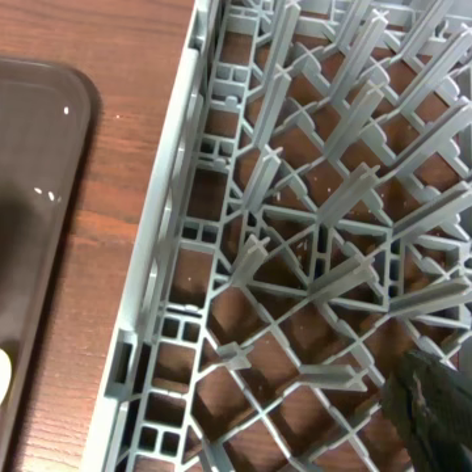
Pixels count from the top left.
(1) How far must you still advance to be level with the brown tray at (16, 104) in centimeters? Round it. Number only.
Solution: 28
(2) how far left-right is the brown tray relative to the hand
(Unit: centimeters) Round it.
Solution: 13 to the left
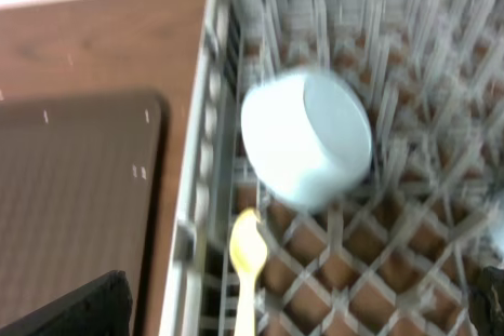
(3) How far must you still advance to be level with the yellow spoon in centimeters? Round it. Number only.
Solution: 18
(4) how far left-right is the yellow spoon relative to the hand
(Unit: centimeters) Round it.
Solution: 4 to the left
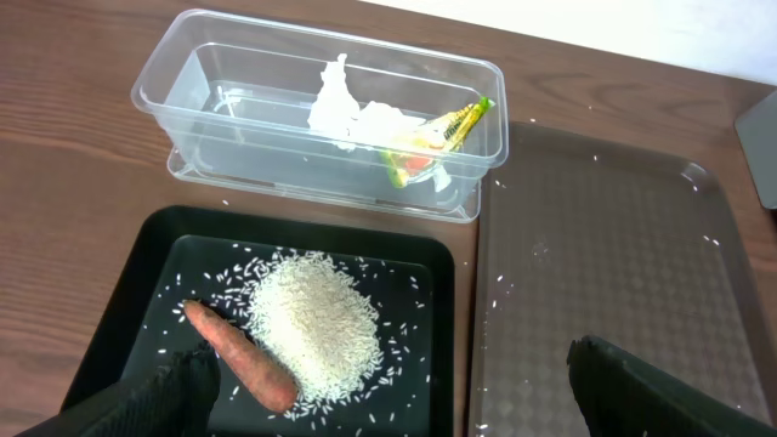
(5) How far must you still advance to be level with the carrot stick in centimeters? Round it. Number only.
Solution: 14
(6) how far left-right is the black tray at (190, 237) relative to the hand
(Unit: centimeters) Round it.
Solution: 19 to the left
